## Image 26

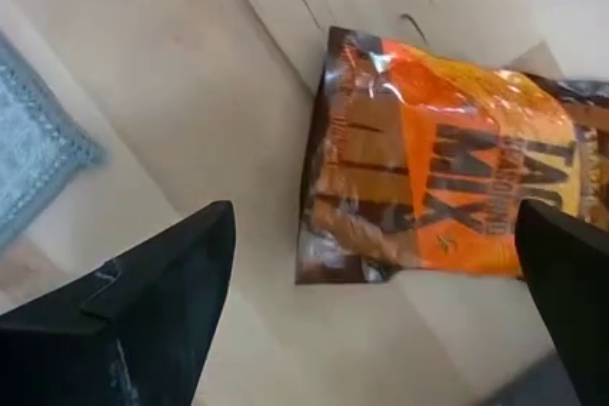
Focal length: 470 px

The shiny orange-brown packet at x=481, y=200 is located 0.048 m from the end effector's fingertips.
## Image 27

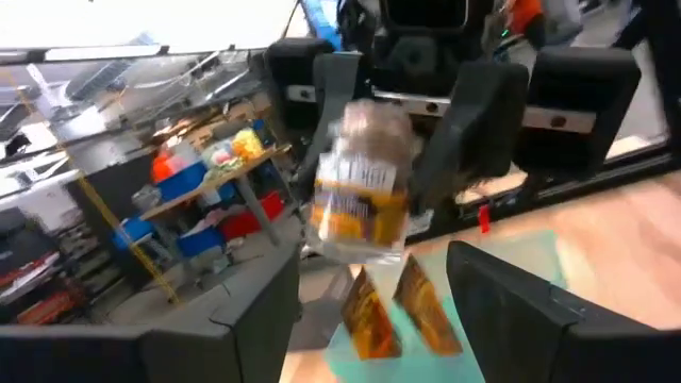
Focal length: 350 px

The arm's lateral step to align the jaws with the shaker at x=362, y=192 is 0.003 m left.
